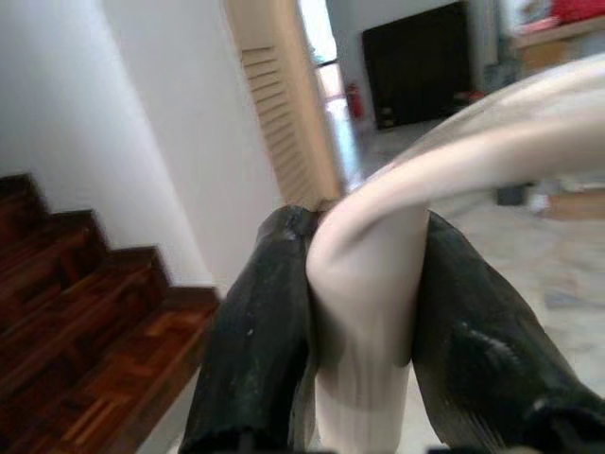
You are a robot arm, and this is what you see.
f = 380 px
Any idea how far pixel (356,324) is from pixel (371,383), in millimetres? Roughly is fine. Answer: 19
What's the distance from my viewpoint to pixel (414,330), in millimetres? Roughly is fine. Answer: 72
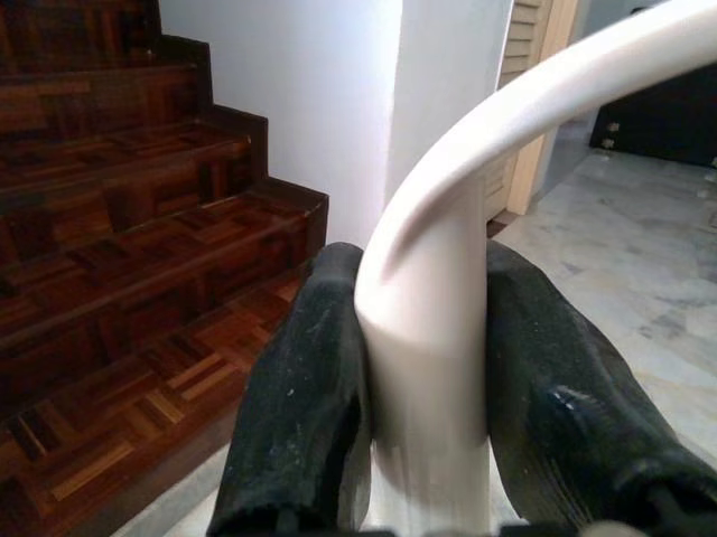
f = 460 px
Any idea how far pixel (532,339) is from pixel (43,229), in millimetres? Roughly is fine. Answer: 1082
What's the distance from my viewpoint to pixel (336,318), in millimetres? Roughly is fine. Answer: 63
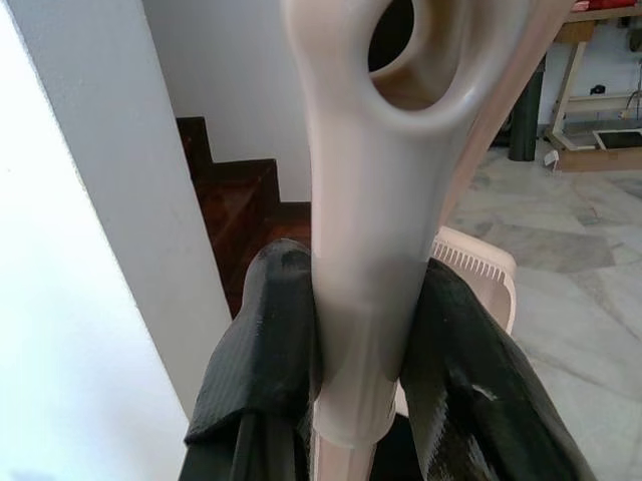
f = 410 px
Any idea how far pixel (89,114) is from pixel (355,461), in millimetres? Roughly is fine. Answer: 302
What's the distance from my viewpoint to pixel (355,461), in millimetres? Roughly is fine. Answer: 104
